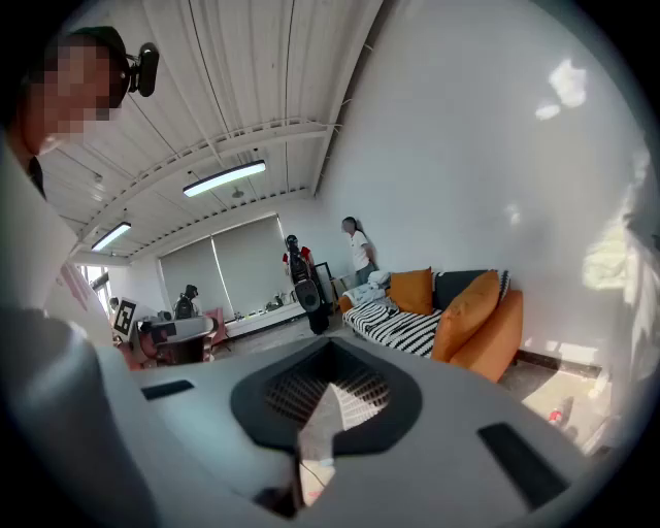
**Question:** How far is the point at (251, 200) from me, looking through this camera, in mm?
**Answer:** 2938mm.

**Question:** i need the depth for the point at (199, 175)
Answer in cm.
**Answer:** 165.4cm.

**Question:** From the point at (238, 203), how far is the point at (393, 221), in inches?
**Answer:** 117.1in.

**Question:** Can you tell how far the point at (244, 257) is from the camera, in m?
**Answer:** 3.086m.

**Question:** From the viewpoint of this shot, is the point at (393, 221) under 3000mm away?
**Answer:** Yes.

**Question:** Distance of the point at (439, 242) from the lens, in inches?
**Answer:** 40.7in.

